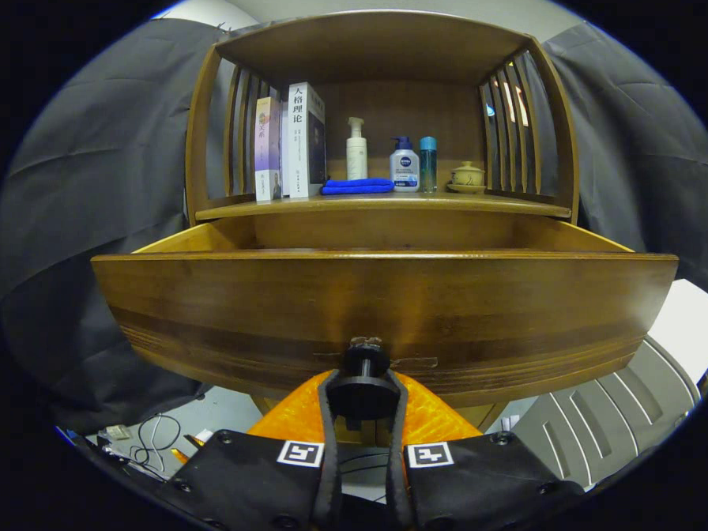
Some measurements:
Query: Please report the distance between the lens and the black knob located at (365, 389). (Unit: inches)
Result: roughly 4 in
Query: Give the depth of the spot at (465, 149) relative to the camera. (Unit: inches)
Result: roughly 22 in
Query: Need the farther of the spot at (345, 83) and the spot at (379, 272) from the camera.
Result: the spot at (345, 83)
